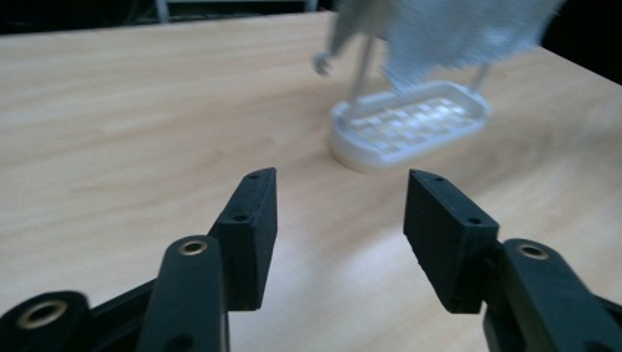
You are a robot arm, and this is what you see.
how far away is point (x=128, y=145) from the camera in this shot 9.4 in
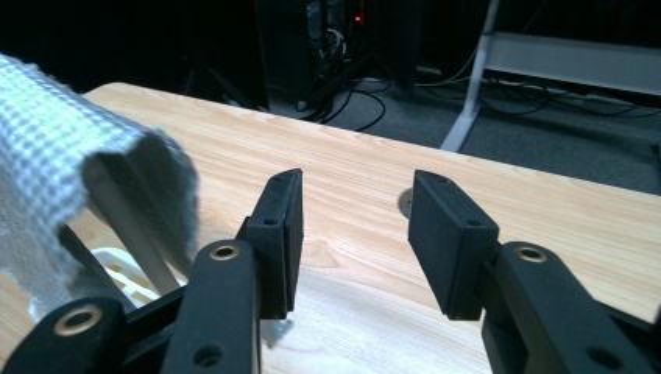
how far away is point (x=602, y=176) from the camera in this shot 47.2 in
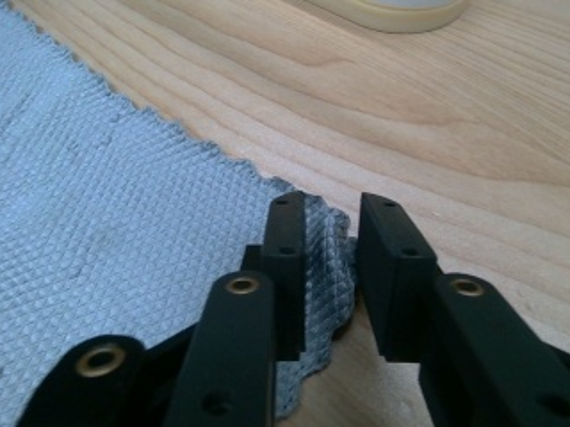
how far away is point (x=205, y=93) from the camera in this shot 5.8 in
